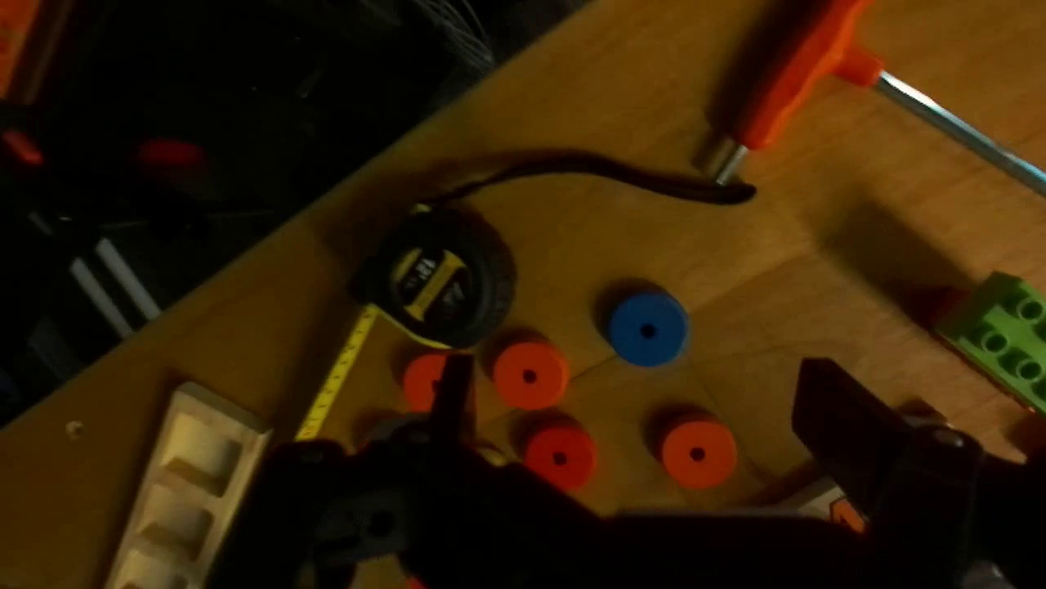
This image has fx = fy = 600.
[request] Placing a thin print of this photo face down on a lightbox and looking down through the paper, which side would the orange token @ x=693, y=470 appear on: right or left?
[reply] left
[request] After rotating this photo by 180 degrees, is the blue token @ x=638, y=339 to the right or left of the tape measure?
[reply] left
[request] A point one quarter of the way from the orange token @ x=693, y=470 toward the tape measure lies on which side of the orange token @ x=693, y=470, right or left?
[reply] left
